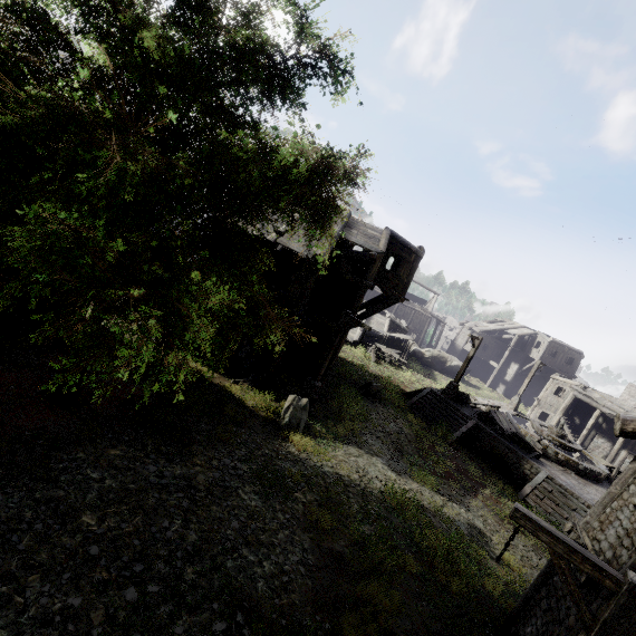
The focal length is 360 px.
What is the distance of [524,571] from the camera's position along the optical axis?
12.9 m

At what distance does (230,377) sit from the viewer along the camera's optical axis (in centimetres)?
1647

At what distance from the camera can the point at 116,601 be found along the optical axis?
18.8 ft

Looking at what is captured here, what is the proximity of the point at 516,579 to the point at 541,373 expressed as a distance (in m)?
38.2

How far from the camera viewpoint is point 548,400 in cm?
3559

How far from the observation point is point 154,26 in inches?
228

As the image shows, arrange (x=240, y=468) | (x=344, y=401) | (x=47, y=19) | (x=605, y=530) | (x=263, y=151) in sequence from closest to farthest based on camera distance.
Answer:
(x=263, y=151) → (x=47, y=19) → (x=605, y=530) → (x=240, y=468) → (x=344, y=401)

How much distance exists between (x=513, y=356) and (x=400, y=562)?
44.3 meters

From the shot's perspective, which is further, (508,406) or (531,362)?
(531,362)

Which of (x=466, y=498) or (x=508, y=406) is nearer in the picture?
(x=466, y=498)

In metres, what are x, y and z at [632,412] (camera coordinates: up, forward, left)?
(-8.06, 31.79, -26.88)

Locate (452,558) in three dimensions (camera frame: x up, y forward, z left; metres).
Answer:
(-6.90, 10.59, -3.84)

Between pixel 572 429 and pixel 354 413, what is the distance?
27.8m

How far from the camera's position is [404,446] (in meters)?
18.4

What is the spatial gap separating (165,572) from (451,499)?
1266 cm

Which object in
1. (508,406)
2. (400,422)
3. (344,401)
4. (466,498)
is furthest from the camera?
(508,406)

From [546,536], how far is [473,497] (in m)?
13.7

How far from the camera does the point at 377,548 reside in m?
9.30

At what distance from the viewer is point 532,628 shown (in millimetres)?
8391

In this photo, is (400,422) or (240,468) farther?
(400,422)

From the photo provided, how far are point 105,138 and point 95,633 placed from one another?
7087mm

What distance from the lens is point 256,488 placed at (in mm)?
10025

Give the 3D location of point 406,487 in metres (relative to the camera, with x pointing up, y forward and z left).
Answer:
(-6.54, 14.16, -3.41)
